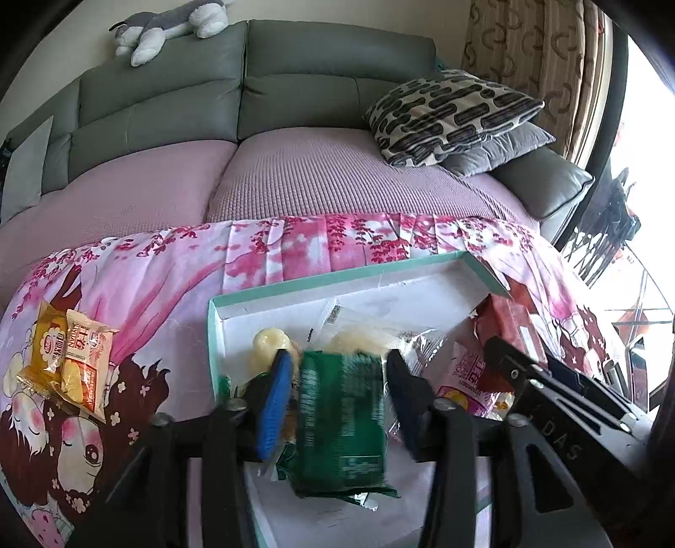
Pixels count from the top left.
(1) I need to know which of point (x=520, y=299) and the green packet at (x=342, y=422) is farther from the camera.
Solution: Point (x=520, y=299)
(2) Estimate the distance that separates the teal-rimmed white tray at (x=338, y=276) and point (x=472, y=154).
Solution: 510 mm
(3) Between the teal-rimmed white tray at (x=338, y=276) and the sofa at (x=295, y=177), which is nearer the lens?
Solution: The teal-rimmed white tray
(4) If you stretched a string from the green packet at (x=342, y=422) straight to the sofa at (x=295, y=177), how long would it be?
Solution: 438 mm
